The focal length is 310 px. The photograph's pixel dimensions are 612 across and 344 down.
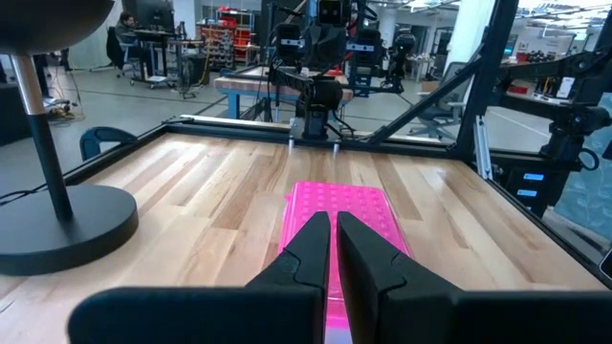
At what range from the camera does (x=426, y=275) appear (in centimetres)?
6.3

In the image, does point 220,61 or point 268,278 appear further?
point 220,61

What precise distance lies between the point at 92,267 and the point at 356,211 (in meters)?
0.295

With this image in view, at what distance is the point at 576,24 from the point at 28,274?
468.3 centimetres

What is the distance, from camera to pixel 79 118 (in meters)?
3.543

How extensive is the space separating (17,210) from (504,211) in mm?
705

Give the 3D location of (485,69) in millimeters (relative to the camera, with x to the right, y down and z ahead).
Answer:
(378, -226, 655)

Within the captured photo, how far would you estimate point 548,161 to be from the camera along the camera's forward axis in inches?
31.26

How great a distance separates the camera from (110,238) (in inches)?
13.80

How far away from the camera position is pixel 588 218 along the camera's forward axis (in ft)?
5.539

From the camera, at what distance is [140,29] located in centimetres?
435.6

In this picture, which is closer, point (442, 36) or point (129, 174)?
point (129, 174)

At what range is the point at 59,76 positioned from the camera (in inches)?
144.63

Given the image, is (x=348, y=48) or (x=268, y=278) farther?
(x=348, y=48)

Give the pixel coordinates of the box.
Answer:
(363, 215)

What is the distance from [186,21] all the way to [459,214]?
196.87 inches

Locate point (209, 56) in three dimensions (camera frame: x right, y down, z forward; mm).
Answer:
(-1393, -1672, 4365)

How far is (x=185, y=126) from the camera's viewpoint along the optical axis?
785 mm
